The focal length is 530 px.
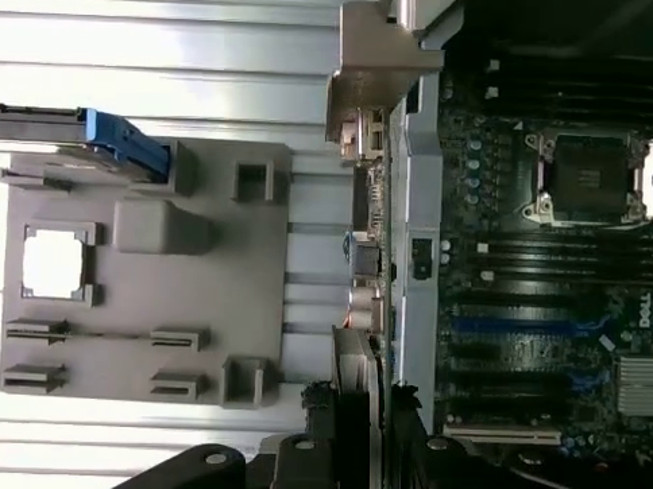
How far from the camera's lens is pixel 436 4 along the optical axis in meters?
0.26

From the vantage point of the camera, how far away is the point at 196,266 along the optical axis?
0.42 m

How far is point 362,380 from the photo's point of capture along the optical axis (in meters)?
0.15

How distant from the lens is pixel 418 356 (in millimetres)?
255

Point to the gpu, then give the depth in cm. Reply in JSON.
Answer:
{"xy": [359, 364], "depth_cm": 14.7}

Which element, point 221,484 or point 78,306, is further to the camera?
point 78,306

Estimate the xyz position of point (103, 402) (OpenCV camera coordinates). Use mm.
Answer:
(-178, 126, 421)

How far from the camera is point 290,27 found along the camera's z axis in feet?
1.40

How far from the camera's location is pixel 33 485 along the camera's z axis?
0.42 m

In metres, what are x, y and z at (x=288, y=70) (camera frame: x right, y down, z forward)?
(-0.031, -0.139, 0.426)

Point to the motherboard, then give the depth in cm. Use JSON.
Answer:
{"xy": [575, 323], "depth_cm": 40.7}

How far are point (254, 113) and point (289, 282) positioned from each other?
5.42 inches

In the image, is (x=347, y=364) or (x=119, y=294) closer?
(x=347, y=364)

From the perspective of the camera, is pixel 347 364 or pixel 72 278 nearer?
pixel 347 364

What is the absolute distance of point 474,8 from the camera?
0.33m

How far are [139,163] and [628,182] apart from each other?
35.8 cm

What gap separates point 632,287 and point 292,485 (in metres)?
0.40

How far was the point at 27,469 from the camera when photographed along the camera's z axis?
424 millimetres

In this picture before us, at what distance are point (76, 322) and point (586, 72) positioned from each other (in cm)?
44.2
